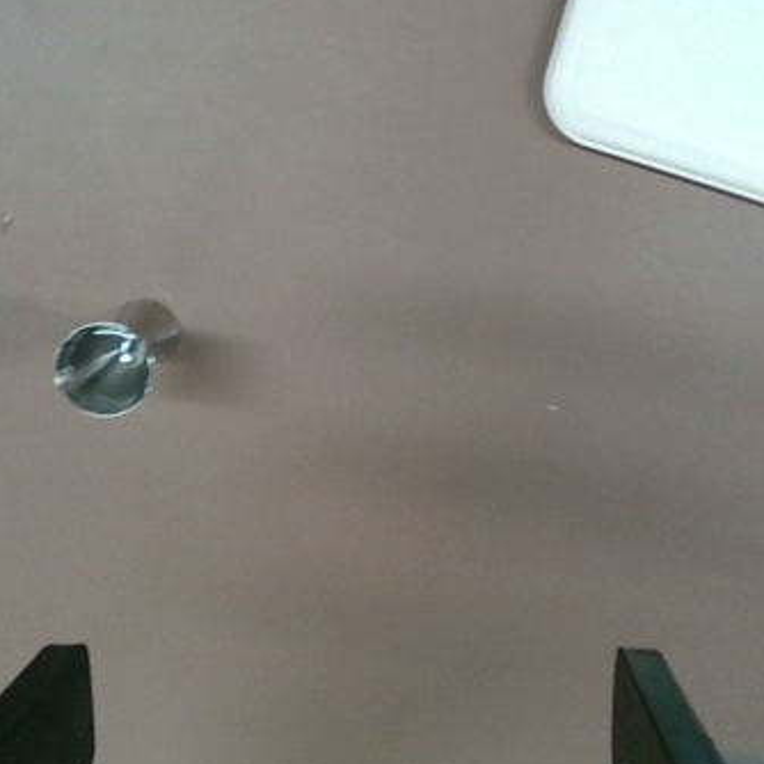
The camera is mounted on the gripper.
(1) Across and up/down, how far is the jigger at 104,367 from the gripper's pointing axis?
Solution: It's 5.5 inches left and 1.5 inches up in the gripper's frame.
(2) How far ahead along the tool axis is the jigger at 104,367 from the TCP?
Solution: Something like 11.0 inches.
